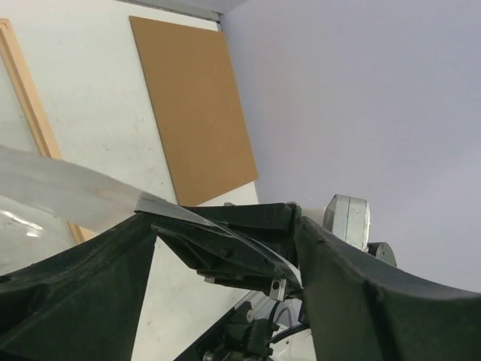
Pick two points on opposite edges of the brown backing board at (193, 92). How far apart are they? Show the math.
True size ≈ 40.4 cm
Endpoints: (176, 24), (220, 194)
Size in pixels = sqrt((220 - 176)^2 + (194 - 24)^2) = 176 px
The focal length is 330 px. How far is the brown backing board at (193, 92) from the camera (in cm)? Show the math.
Distance = focal length * true size / size in pixels = 330 * 40.4 / 176 = 75.8 cm
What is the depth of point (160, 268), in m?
0.633
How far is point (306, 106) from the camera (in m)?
0.831
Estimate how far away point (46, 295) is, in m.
0.066
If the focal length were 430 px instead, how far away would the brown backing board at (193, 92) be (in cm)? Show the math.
Distance = focal length * true size / size in pixels = 430 * 40.4 / 176 = 98.7 cm
